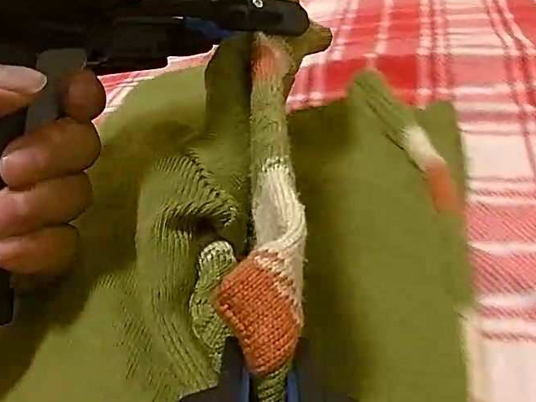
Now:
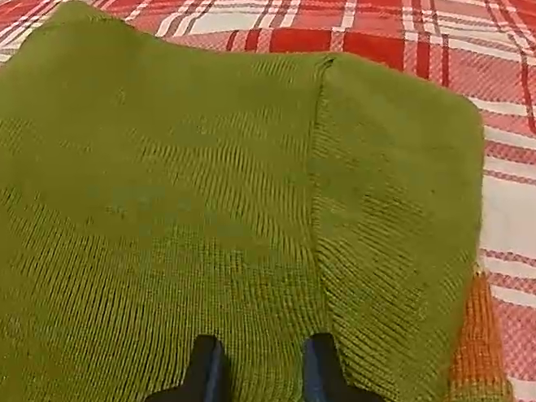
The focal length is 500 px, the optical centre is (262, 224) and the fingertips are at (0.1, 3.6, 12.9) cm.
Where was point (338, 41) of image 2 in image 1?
[372, 64]
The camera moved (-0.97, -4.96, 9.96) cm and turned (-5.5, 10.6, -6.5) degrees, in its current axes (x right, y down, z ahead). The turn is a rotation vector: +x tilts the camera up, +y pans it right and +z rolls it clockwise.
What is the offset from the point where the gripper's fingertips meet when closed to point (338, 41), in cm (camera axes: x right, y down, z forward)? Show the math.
In image 1: (372, 64)
Lens distortion: too large to triangulate
Estimated depth ≈ 25.8 cm
Right of the camera ≈ 4.2 cm
Down from the camera ≈ -9.9 cm
Offset = (right, down, depth) − fingertips = (4.2, -9.9, 25.8) − (0.1, 3.6, 12.9) = (4.1, -13.5, 12.9) cm
Between the fingers? no
